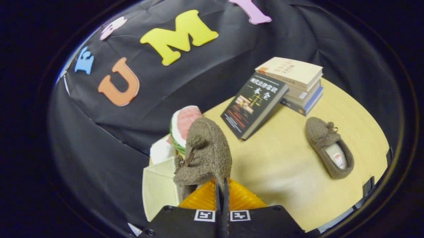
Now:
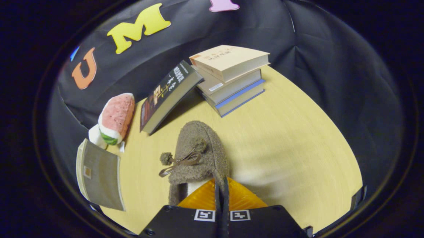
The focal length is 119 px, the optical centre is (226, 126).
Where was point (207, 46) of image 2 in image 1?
[257, 57]
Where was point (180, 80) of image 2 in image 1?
[273, 90]
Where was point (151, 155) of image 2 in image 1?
[258, 155]
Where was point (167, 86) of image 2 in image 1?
[258, 96]
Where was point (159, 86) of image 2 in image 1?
[241, 96]
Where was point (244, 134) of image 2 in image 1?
hidden
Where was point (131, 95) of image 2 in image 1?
[196, 107]
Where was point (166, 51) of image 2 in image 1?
[221, 63]
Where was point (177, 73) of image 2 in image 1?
[263, 85]
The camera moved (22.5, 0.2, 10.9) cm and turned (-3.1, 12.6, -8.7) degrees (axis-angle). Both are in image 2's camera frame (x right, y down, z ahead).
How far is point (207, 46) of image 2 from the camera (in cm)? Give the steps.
In image 1: (257, 57)
Lens distortion: too large to triangulate
Depth ≈ 48.7 cm
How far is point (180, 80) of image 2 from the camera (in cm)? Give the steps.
In image 1: (273, 90)
Lens distortion: too large to triangulate
Depth ≈ 28.2 cm
